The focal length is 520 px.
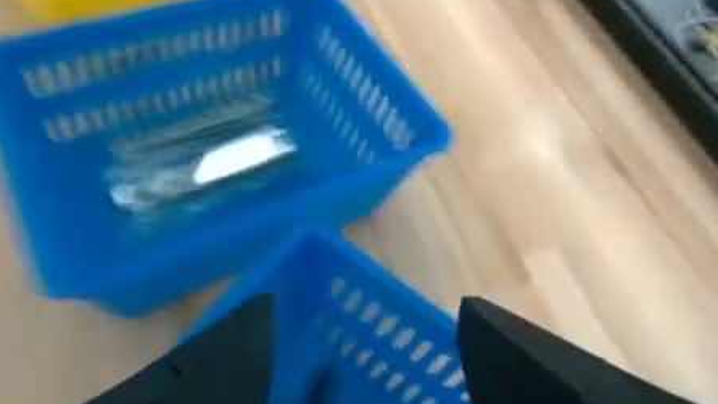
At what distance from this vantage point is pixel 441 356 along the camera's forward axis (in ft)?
0.554

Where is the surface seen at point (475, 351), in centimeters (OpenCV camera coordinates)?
(2.1, 2.7, 9.5)

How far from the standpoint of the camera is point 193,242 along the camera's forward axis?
0.161 metres

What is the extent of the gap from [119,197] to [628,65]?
0.326 m

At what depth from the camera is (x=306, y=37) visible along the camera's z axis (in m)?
0.258

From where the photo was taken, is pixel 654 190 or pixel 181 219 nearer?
pixel 181 219

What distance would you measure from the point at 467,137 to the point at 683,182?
0.420 ft

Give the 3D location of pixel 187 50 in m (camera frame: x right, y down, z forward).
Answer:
(-0.076, -0.067, 0.227)

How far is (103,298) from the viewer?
6.37 inches

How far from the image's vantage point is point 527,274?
24.7 cm

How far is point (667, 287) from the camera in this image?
0.260 metres

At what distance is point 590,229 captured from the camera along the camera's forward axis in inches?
10.66

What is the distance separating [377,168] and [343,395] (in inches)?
3.40

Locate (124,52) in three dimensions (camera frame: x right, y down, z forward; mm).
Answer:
(-96, -61, 210)

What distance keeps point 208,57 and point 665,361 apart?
0.247m

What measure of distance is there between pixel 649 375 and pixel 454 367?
11.7 centimetres

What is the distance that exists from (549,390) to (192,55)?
0.209m

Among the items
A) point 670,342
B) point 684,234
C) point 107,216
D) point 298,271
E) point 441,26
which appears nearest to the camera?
point 298,271

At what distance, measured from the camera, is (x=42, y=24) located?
0.247m

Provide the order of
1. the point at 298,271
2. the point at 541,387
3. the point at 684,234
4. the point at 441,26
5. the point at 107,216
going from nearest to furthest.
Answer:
the point at 541,387 → the point at 298,271 → the point at 107,216 → the point at 684,234 → the point at 441,26

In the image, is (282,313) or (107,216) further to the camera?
(107,216)

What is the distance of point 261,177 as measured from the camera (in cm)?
23.8

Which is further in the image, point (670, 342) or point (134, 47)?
point (670, 342)
